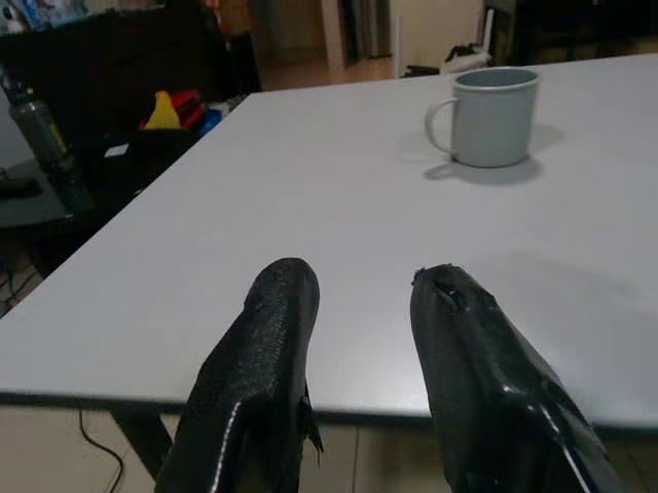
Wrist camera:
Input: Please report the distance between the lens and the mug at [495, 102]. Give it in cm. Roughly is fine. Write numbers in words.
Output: Thirty-nine centimetres
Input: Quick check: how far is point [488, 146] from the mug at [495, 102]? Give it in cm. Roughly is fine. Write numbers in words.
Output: Four centimetres
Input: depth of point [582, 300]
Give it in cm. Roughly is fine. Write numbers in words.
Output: Twenty-six centimetres
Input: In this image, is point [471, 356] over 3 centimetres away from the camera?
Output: Yes
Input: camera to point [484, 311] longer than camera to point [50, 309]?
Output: No
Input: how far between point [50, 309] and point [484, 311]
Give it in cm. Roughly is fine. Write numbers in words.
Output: Thirty-six centimetres
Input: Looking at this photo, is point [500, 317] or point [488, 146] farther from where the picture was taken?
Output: Point [488, 146]
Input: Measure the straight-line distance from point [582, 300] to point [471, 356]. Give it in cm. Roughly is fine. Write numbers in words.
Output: Twenty-three centimetres
